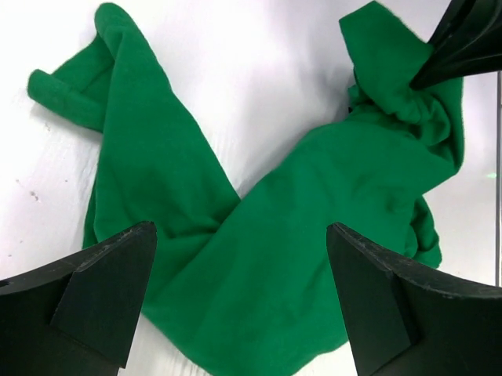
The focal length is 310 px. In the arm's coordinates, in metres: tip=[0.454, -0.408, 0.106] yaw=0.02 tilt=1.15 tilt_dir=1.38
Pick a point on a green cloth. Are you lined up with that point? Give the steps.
Green cloth: at (241, 294)
Where the gripper would land if it went straight down: (207, 234)
Error right in the image ≈ 0.023 m
Error up in the image ≈ -0.037 m
Image right, in the arm's axes = (cos(yaw), sin(yaw)) = (cos(0.02), sin(0.02)) = (1.000, 0.020)
Image up, in the arm's axes = (-sin(yaw), cos(yaw)) = (-0.020, 1.000)
Move = error right * image right + error up * image up = 0.023 * (1.000, 0.020) + (-0.037) * (-0.020, 1.000) = (0.024, -0.037) m
Target = tip + move = (0.454, -0.408) + (0.024, -0.037) = (0.478, -0.445) m
Length of the move = sqrt(0.024^2 + (-0.037)^2) = 0.044 m
Lined up (within 0.02 m)? 0.044 >= 0.02, so no
